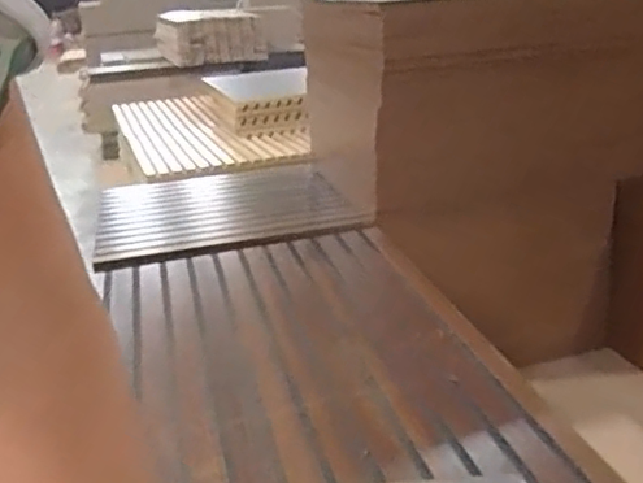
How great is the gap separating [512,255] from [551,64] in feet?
1.028

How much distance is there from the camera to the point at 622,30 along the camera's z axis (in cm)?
104.7

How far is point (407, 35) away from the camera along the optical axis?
0.972 metres

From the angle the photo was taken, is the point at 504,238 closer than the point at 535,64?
No

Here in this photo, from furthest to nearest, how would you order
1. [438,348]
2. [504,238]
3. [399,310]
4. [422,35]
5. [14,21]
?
[504,238] > [422,35] > [399,310] > [438,348] > [14,21]

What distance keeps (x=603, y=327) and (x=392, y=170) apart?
414mm

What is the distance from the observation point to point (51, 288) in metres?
0.275

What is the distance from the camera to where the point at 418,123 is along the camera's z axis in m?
1.072

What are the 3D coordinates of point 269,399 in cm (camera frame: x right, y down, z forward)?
(-4.2, 13.2, 64.9)

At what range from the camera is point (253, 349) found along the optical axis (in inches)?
29.01

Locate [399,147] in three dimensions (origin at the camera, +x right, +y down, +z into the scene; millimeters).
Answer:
(117, -139, 1109)

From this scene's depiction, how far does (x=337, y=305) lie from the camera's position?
2.694 feet

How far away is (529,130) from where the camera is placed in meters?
1.050

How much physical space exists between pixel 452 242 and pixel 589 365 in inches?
11.68

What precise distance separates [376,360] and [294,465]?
0.161m

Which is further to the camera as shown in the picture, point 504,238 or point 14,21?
point 504,238

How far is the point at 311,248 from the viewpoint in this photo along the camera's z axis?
0.969 metres

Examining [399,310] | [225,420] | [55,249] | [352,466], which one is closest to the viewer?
[55,249]

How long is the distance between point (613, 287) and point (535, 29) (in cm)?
40.7

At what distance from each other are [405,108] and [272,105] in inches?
44.38

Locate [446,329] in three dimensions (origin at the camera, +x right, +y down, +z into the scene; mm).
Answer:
(123, 85, 734)

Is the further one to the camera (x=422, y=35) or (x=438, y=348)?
(x=422, y=35)

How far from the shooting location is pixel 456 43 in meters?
0.962
